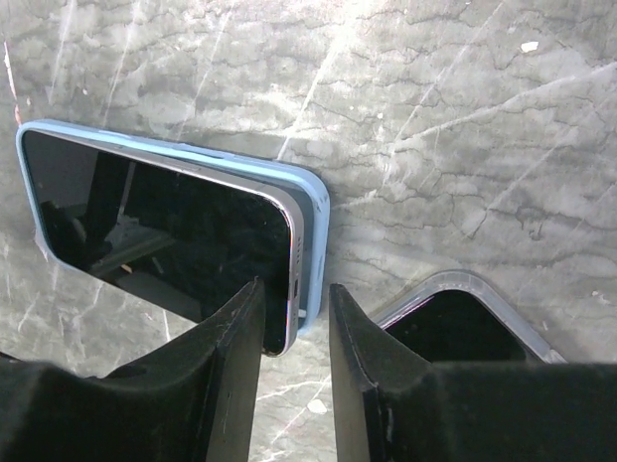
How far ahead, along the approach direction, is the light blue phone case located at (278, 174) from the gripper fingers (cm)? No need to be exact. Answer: 4 cm
